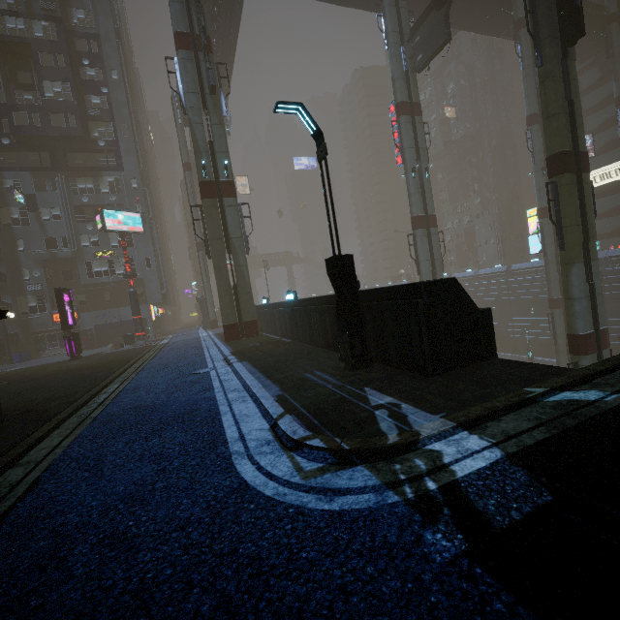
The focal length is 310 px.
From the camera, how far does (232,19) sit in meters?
29.5

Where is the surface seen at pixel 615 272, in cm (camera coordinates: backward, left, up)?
(-3594, -3543, 432)

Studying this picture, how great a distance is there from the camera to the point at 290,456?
413cm

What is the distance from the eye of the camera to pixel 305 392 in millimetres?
6773

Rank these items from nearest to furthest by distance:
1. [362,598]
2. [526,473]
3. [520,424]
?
[362,598] < [526,473] < [520,424]

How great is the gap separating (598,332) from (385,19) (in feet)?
88.3

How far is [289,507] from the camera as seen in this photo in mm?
3133

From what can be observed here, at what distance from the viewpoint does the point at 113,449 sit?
17.5 feet

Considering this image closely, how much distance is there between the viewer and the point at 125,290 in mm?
37250

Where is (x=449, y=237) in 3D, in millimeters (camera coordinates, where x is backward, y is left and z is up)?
(-75125, -33924, 17490)

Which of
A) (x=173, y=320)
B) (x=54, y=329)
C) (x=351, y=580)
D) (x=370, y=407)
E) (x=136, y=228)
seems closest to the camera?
(x=351, y=580)

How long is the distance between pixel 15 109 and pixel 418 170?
127ft

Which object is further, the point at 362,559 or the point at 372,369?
the point at 372,369

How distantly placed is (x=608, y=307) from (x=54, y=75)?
218 ft

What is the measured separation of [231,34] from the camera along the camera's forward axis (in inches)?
1226

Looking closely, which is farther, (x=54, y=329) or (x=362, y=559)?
(x=54, y=329)

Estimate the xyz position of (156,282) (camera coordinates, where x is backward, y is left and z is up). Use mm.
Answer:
(-35750, 17707, 3184)

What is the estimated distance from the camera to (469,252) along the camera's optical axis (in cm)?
7238

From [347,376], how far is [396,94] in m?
25.9

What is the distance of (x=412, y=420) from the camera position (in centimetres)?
462

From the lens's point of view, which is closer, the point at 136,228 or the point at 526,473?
the point at 526,473

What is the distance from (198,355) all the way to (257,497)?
1331 cm

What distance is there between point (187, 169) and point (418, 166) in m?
25.1
